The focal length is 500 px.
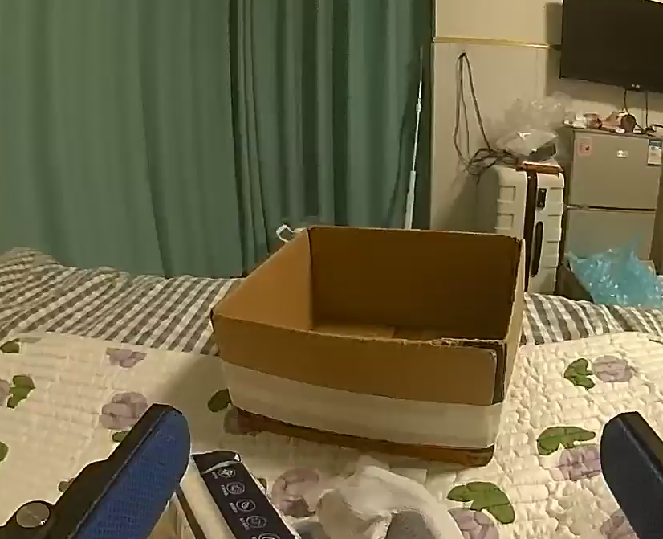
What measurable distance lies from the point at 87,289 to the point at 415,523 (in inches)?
22.19

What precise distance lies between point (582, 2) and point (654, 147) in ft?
2.246

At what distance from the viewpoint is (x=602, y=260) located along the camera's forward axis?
1.465m

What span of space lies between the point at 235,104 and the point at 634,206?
1.708 metres

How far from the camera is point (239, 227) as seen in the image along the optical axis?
2.267 m

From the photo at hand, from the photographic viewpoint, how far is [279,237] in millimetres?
1676

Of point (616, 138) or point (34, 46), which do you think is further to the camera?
point (616, 138)

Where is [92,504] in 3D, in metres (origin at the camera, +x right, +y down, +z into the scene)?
(-0.041, 0.038, 0.069)

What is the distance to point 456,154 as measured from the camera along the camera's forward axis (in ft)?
6.697

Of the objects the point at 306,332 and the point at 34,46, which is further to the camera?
the point at 34,46

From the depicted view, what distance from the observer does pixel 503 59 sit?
6.096 feet

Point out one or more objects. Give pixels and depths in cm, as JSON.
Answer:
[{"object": "wall television", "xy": [632, 42], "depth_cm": 162.9}]

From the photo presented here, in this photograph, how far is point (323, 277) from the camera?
0.503 metres

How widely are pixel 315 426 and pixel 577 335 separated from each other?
288mm

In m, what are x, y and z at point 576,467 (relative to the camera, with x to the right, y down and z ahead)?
(0.171, 0.143, 0.301)

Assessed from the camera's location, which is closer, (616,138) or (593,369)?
(593,369)

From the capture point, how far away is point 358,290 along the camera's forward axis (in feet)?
1.619

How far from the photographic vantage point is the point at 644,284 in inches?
54.03
